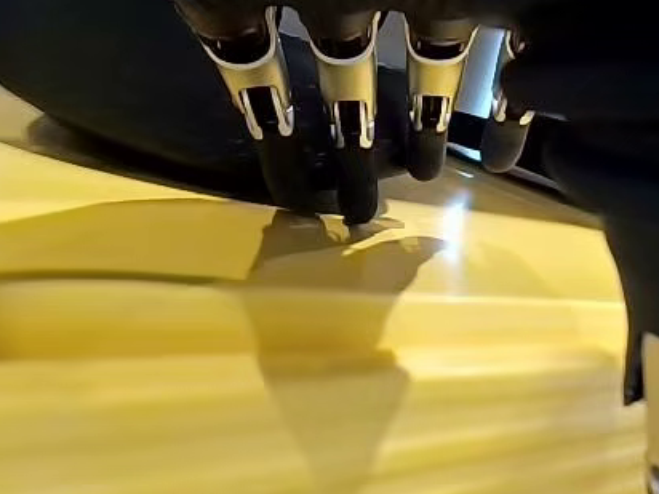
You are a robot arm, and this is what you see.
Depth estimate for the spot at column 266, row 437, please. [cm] 12.0
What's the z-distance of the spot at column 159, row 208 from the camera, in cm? 16.8
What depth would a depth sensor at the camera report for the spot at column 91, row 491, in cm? 10.7
